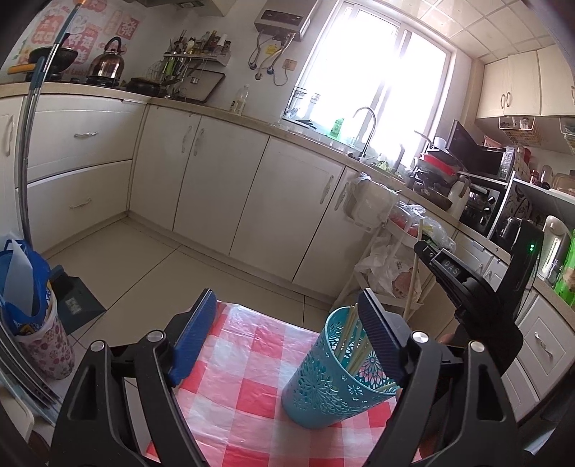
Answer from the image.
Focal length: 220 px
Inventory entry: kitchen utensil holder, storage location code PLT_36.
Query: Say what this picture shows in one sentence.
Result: The picture shows black gripper fingers by a perforated container of thin sticks on a table in a kitchen.
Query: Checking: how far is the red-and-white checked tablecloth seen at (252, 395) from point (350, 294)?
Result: 889 mm
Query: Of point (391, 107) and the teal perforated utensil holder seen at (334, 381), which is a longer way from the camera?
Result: Point (391, 107)
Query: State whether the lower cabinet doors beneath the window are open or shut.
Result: Shut
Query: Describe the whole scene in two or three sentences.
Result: A kitchen is seen from above a table, with pale cabinets, a long counter and a bright window over the sink area. Black gripper fingers reach in from the bottom, near a blue-green container holding thin sticks on a checked cloth. Cookware and other kitchen items are on the counter and shelves.
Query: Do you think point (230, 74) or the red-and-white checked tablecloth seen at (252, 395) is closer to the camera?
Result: The red-and-white checked tablecloth seen at (252, 395)
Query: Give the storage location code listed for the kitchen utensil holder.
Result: PLT_36
